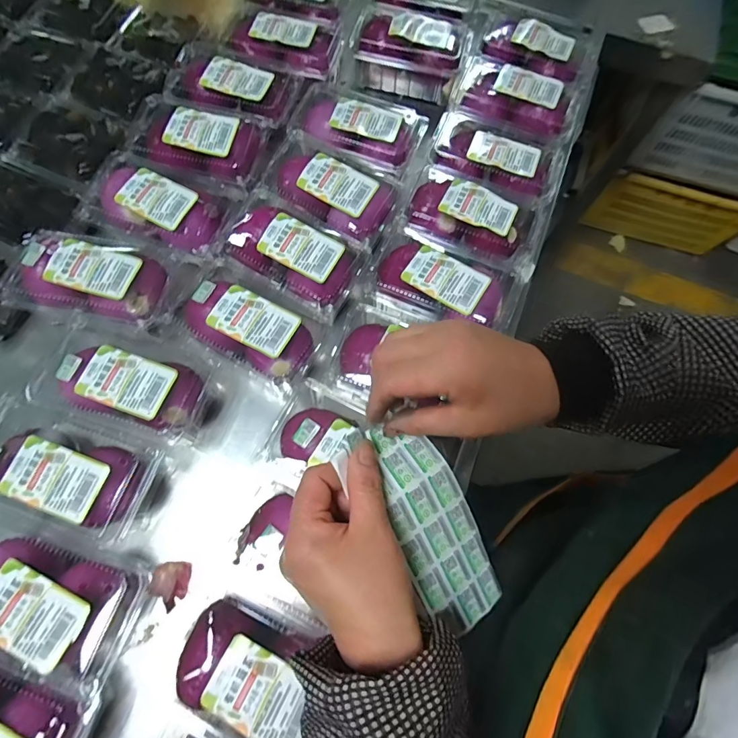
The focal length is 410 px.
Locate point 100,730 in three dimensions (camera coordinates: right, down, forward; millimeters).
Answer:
(-264, 355, 406)

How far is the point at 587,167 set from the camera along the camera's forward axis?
124.1cm

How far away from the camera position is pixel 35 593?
1.161ft

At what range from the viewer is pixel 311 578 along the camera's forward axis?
23.5 cm

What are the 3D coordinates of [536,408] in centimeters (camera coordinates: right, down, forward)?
(10.2, 2.4, 25.3)

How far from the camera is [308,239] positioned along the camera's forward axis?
0.475 m

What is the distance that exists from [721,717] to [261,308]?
43.1 centimetres

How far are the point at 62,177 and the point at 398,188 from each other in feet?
1.423

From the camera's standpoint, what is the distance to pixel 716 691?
5.84 inches

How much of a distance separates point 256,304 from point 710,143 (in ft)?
4.030

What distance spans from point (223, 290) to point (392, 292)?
0.190 meters

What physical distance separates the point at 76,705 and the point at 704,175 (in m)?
1.594

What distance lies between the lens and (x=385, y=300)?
1.570 ft

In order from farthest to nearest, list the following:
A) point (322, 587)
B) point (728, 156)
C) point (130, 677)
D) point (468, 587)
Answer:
point (728, 156) > point (130, 677) > point (468, 587) > point (322, 587)

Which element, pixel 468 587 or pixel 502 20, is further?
pixel 502 20

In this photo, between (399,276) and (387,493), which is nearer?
(387,493)

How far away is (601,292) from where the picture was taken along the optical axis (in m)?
1.367

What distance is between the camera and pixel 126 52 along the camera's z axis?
1.903ft

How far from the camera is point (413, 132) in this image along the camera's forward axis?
0.567m

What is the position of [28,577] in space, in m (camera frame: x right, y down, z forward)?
(-0.296, 0.181, 0.359)

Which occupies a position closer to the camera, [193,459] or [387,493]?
[387,493]

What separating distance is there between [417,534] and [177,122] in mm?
558

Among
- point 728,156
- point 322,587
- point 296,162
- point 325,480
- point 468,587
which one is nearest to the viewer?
point 322,587
